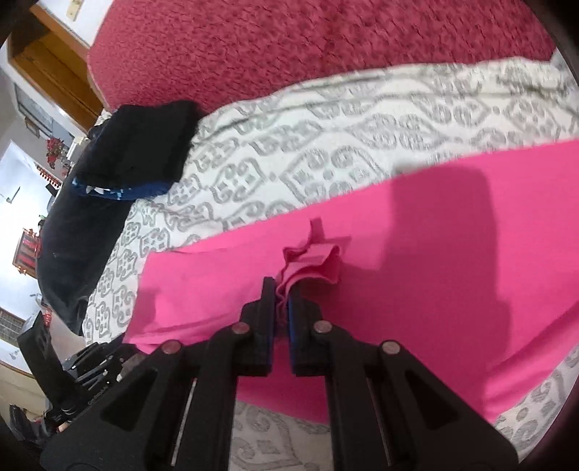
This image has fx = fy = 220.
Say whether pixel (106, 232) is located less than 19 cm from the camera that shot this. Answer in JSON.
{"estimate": false}
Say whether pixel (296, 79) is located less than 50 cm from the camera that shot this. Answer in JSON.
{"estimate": true}
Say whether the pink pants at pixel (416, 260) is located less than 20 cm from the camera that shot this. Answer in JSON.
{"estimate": true}
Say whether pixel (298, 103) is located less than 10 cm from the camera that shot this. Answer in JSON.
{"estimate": false}
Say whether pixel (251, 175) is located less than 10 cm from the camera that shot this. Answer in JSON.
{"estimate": false}
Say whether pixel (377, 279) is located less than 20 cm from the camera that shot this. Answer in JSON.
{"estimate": true}
